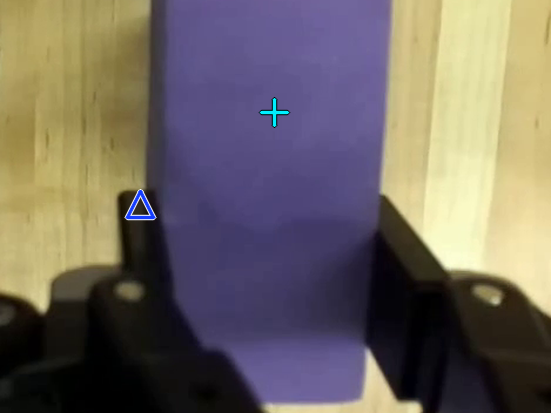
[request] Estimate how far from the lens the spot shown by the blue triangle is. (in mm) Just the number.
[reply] 156
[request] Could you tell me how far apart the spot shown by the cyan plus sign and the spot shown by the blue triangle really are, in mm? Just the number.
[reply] 30
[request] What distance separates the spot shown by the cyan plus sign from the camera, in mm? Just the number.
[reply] 150
